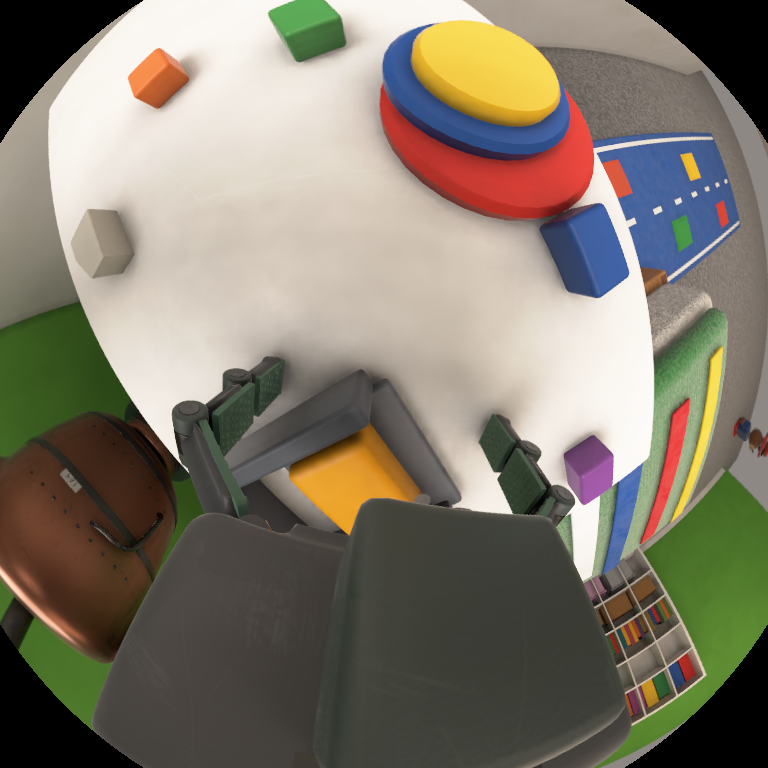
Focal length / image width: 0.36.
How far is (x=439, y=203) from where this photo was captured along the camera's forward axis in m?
0.13

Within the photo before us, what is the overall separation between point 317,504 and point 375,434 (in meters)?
0.06

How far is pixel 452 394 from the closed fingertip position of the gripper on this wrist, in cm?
4.2

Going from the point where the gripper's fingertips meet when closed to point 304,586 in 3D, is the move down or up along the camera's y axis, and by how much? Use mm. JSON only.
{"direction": "down", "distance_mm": 20}

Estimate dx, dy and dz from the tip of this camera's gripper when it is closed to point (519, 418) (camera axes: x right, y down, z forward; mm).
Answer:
(95, 12, 8)

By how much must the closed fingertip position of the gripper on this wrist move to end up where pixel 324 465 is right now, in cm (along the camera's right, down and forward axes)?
(-3.4, 3.1, -3.2)

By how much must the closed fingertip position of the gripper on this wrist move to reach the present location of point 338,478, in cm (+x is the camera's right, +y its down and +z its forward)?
(-2.7, 3.9, -2.9)

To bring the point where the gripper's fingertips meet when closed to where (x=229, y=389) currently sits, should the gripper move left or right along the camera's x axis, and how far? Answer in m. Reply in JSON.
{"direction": "left", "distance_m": 0.075}

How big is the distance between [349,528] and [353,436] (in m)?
0.07

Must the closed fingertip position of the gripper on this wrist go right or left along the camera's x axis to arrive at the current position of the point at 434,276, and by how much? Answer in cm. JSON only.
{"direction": "right", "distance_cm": 2.6}

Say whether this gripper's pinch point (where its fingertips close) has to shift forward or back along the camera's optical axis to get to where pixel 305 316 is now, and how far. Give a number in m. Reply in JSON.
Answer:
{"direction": "back", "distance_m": 0.019}

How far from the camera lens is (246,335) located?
0.16 meters

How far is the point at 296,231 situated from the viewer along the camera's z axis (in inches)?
5.23

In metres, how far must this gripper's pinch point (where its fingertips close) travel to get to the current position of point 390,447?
0.03

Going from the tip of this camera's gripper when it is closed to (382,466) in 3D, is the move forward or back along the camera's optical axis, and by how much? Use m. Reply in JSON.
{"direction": "back", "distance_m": 0.024}

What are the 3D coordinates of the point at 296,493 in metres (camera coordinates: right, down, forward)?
(-0.073, 0.092, 0.209)

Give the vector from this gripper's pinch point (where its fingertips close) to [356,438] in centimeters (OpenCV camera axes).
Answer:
(-1.7, 1.6, -3.0)

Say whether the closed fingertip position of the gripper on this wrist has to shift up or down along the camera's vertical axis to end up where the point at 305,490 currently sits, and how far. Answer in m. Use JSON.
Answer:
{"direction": "down", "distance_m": 0.050}

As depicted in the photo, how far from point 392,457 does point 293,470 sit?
0.206 feet

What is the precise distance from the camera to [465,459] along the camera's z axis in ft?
0.63
